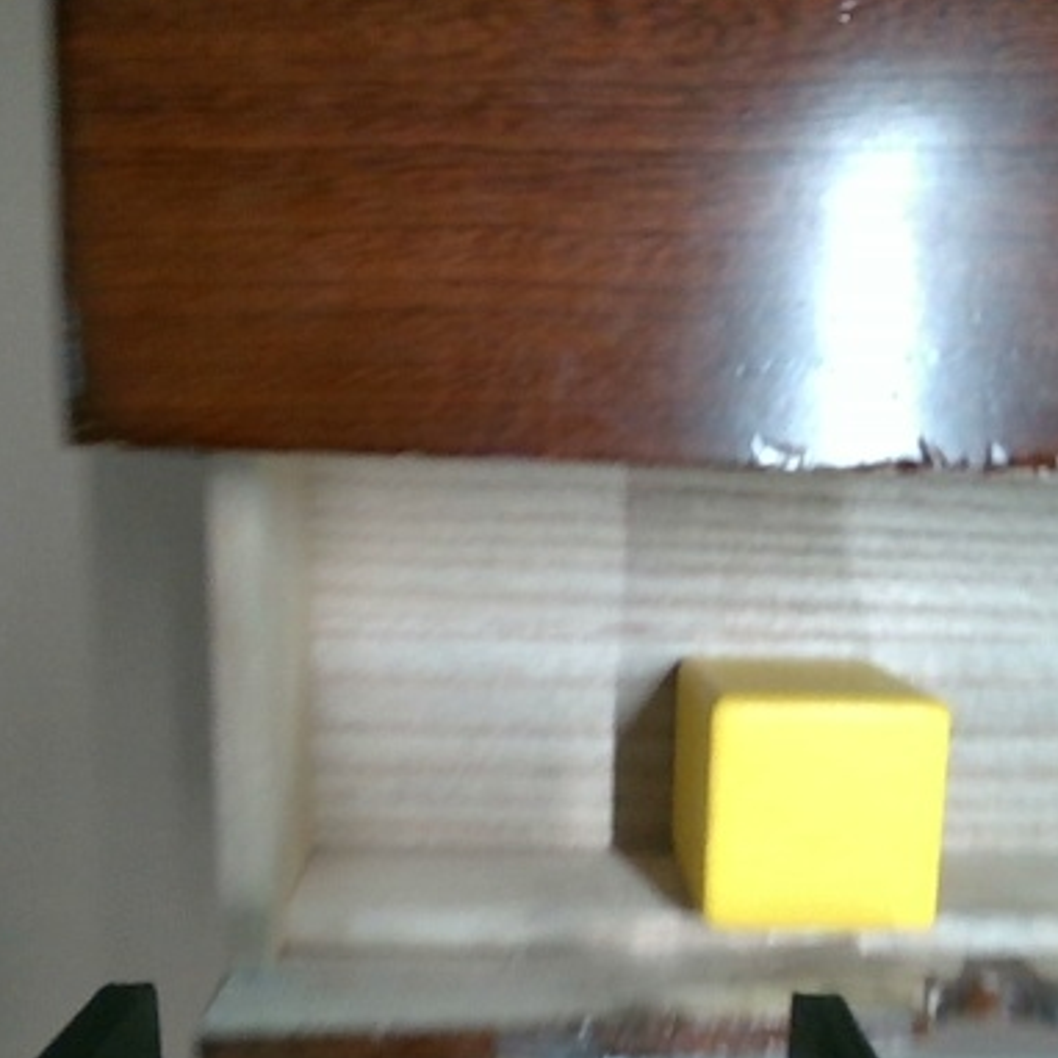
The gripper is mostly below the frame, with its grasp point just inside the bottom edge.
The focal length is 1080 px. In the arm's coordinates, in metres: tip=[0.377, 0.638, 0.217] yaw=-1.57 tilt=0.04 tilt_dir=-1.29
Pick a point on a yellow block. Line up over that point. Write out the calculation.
Yellow block: pixel (810, 776)
Going straight down, the gripper lands at: (491, 827)
Error right in the picture ≈ 0.065 m
Error up in the picture ≈ 0.023 m
Picture right, in the arm's axes = (cos(yaw), sin(yaw)) = (cos(-1.57), sin(-1.57)) = (0.001, -1.000)
Picture up, in the arm's axes = (-sin(yaw), cos(yaw)) = (1.000, 0.001)
Move = error right × picture right + error up × picture up = 0.065 × (0.001, -1.000) + 0.023 × (1.000, 0.001) = (0.023, -0.065) m
Goal = tip + move = (0.377, 0.638) + (0.023, -0.065) = (0.400, 0.573) m
Distance to move = √(0.023² + (-0.065)²) = 0.069 m
Lined up to begin with (within 0.02 m)? 0.069 ≥ 0.02, so no
